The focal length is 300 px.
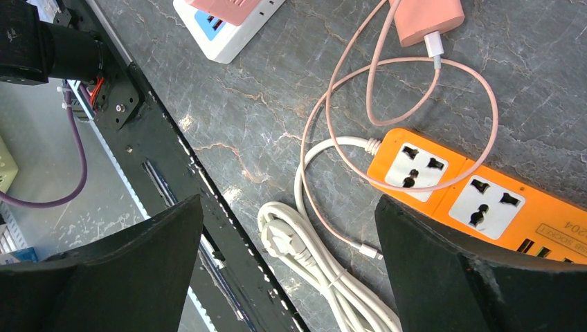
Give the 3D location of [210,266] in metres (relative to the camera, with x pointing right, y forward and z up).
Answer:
(-0.098, 0.361, -0.120)

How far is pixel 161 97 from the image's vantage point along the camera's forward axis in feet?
1.193

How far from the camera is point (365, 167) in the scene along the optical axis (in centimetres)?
26.3

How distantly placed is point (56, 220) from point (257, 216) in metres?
0.420

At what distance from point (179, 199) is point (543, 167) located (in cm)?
35.8

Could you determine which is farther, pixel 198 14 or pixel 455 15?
pixel 198 14

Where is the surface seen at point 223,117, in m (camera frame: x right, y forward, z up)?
(-0.075, 0.325, 0.054)

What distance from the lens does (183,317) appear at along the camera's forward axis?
397 millimetres

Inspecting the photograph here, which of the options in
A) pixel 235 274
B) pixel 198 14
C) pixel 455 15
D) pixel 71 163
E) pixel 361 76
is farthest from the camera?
pixel 71 163

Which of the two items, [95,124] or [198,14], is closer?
[198,14]

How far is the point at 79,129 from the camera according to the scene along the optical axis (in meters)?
0.447

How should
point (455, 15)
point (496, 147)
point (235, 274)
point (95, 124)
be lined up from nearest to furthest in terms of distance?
point (455, 15) < point (496, 147) < point (235, 274) < point (95, 124)

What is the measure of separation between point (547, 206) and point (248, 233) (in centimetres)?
25.8

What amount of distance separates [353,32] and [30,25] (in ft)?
1.065

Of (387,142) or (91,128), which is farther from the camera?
(91,128)

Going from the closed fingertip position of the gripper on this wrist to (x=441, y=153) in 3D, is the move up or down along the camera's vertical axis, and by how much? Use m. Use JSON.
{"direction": "up", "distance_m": 0.026}

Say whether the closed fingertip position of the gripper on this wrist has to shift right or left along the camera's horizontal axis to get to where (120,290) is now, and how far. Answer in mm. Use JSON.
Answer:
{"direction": "left", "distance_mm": 43}

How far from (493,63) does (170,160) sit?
0.339 meters

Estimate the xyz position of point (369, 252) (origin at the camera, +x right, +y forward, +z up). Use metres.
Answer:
(0.070, 0.268, -0.077)

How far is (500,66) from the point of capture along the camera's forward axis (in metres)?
0.209

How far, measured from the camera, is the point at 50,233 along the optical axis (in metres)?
0.529

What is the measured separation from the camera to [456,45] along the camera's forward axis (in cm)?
21.9

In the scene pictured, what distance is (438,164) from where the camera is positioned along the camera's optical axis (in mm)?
210

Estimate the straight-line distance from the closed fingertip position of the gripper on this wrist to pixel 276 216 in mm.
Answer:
154

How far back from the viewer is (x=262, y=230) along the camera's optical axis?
0.280 metres

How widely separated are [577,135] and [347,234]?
18.1cm

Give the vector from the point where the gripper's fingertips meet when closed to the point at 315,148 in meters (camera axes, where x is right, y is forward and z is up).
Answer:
(0.023, 0.123, 0.034)
